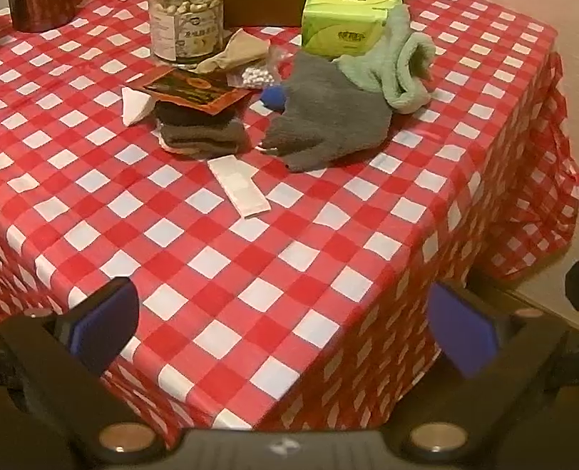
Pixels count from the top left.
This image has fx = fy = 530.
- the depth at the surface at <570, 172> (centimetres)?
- 94.3 cm
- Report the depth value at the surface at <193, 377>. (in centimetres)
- 38.4 cm
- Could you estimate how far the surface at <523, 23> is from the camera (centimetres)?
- 81.9 cm
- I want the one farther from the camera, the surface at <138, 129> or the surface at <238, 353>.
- the surface at <138, 129>
